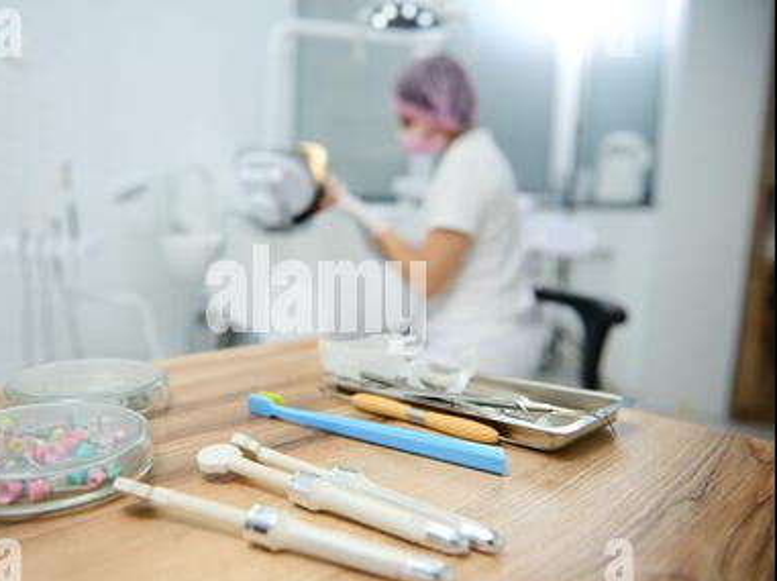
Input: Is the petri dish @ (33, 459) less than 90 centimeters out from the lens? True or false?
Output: true
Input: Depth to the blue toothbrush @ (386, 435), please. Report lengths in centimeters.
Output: It's about 46.1 centimeters away.
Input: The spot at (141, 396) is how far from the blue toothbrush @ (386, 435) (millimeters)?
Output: It's about 150 millimeters.
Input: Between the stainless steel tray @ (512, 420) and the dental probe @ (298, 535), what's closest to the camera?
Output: Pretty sure it's the dental probe.
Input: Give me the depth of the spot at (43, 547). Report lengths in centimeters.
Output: About 36.0 centimeters from the camera.
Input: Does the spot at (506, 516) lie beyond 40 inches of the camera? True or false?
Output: false
